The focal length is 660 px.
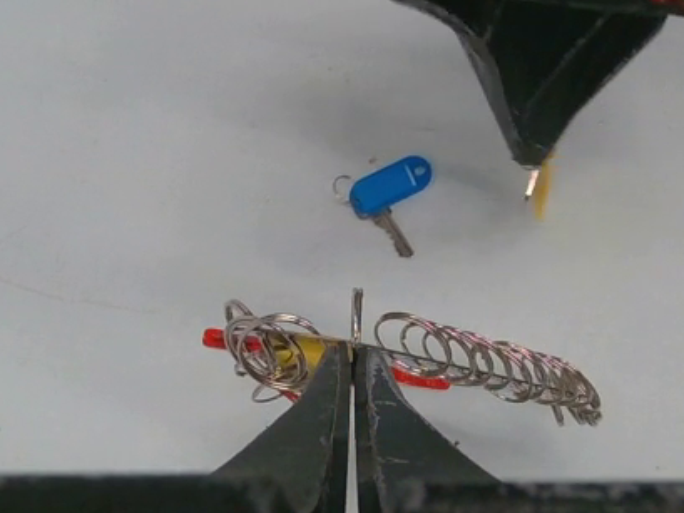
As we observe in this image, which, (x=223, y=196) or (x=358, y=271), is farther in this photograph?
(x=223, y=196)

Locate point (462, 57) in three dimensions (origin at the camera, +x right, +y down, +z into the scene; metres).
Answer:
(0.070, -0.115, 0.380)

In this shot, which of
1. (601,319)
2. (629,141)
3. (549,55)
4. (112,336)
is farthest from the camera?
(112,336)

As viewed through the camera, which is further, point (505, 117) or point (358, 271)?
point (358, 271)

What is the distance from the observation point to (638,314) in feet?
1.007

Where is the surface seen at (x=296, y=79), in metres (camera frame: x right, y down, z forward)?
(-0.028, -0.111, 0.414)

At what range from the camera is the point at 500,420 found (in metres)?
0.313

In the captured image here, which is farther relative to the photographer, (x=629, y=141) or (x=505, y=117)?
(x=629, y=141)

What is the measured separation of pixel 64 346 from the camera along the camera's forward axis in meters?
0.414

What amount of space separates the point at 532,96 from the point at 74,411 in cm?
32.1

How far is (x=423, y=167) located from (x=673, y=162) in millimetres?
127

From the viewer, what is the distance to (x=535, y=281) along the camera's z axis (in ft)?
1.076

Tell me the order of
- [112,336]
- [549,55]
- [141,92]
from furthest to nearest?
[141,92] → [112,336] → [549,55]

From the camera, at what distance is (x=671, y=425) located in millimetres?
288

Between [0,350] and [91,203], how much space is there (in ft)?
0.371

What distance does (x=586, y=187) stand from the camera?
33.3cm

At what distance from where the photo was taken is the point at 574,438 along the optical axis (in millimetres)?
300

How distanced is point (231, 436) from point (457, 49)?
0.839 ft

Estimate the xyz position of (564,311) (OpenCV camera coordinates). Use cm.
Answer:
(11.0, 2.7, 31.9)

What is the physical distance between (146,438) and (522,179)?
25.7cm

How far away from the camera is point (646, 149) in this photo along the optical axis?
0.329 meters

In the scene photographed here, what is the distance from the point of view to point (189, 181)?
0.419 meters

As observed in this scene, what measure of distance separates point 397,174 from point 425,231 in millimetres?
37
